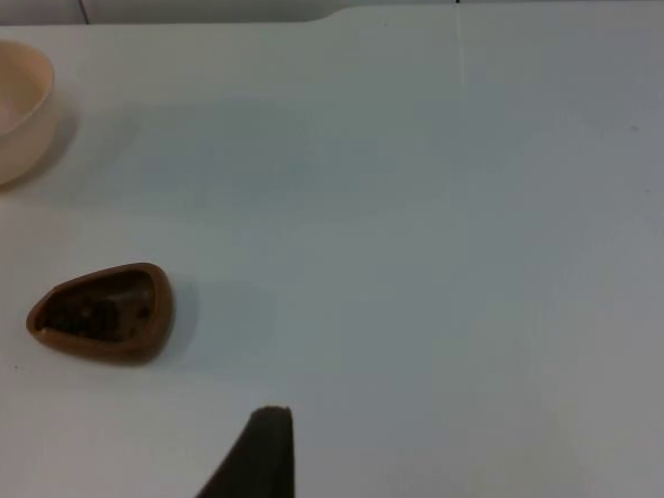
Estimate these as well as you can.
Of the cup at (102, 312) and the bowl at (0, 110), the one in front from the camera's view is the cup.
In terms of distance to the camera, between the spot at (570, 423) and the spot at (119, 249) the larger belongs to the spot at (119, 249).
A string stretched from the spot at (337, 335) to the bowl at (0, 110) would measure 15.1 in.
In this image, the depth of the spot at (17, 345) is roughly 18.5 in.
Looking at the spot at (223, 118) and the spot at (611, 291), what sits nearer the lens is the spot at (611, 291).
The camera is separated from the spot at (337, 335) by 18.2 in.
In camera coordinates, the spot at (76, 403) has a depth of 17.3 in.
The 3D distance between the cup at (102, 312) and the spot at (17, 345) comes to 2.4 in.
